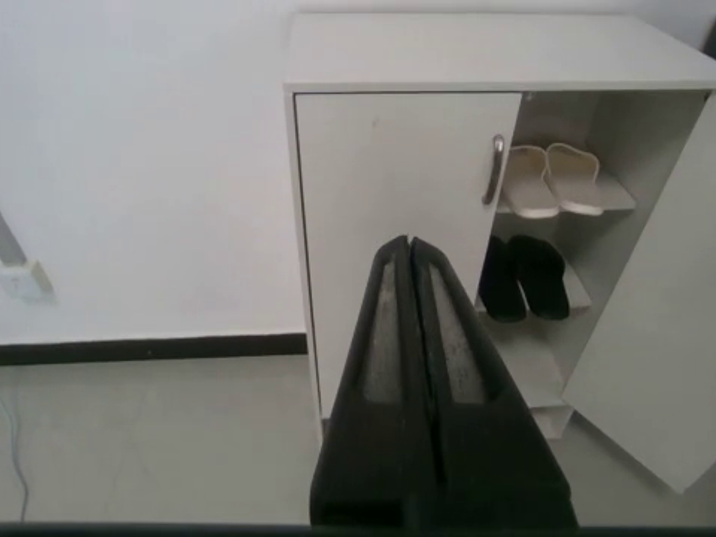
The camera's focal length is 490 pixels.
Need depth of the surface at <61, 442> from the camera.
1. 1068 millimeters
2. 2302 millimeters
1.
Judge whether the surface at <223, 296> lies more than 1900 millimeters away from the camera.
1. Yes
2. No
2.
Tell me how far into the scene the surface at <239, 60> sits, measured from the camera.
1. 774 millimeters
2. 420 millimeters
1.
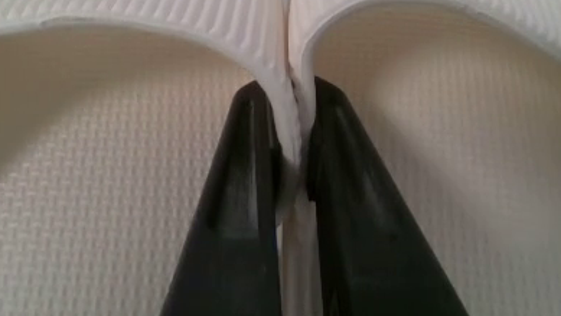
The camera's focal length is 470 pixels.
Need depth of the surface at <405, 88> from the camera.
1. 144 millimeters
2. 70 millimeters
1.
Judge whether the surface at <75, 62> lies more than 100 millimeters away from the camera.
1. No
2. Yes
2.
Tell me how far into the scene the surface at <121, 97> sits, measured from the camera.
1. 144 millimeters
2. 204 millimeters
2.
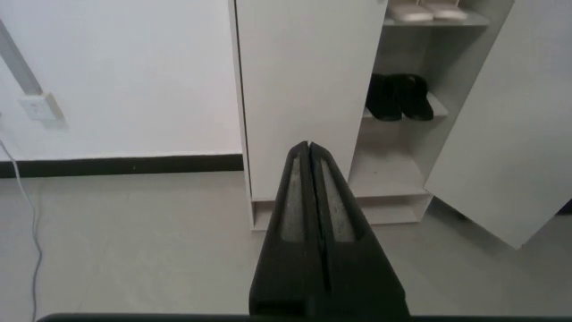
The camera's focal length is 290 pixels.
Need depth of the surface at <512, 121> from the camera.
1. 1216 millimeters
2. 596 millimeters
2.
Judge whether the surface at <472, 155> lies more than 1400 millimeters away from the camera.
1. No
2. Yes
1.
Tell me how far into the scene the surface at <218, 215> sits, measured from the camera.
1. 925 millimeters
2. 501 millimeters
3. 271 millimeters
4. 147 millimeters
1.
